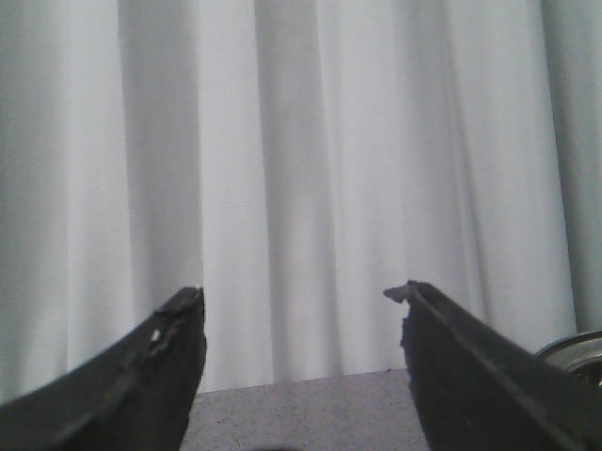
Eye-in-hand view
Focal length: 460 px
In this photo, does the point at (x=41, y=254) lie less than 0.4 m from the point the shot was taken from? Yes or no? No.
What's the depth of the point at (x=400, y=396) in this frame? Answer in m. 0.569 m or so.
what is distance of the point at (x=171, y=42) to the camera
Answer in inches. 24.8 in, roughly.
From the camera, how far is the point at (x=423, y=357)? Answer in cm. Looks like 9.8 cm.
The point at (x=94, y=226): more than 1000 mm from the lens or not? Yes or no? No.
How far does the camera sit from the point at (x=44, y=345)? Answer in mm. Roughly 655 mm.
